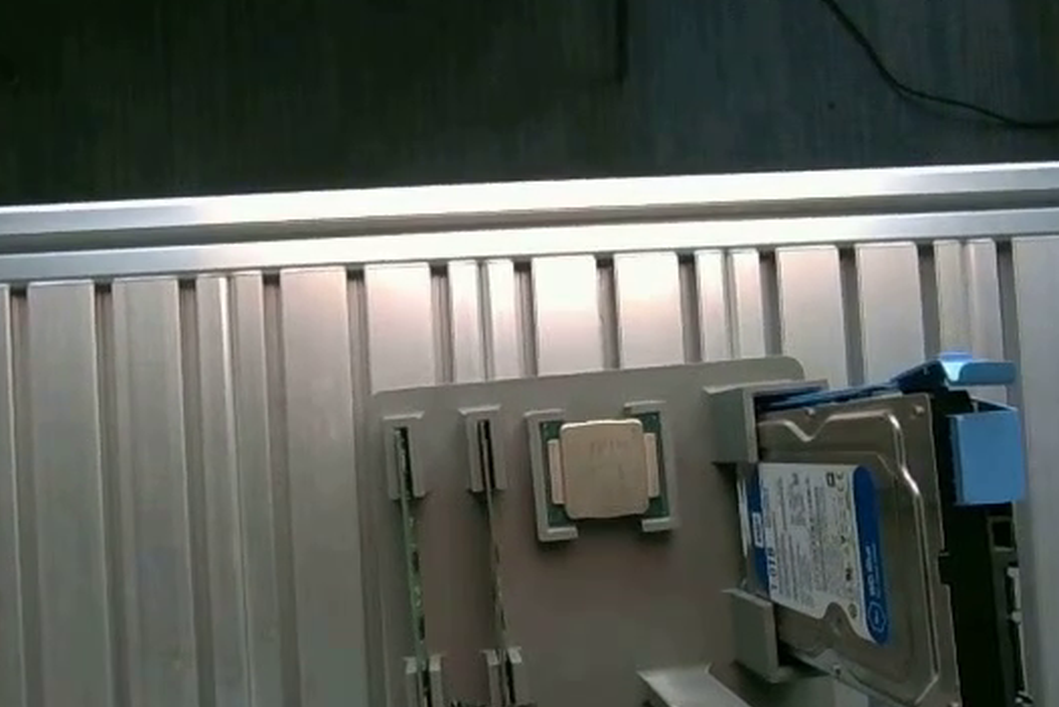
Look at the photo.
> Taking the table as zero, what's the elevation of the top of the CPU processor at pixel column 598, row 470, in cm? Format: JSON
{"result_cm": 2.3}
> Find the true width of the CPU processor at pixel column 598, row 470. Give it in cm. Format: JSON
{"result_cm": 4.7}
